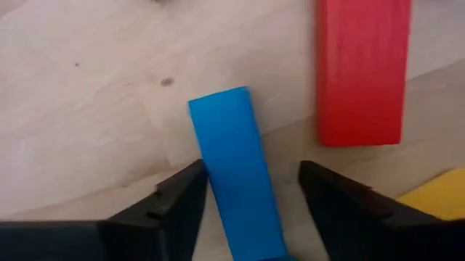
What tool-frame translation puts the tip on the yellow block at <436, 203> in cm? Return JSON. Count right and down and forward as positive. Answer: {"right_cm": 6.9, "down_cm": 0.2, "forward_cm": -2.0}
What tool-frame translation puts the tip on the red block at <360, 69> in cm? Return JSON. Use signs: + is right and down and forward. Answer: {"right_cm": 3.1, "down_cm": -4.9, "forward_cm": -1.8}
For alignment with the flat blue rectangular block at <237, 174>, what lateral step should the arm take in cm? Return JSON. Positive means right. Answer: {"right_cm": -0.9}
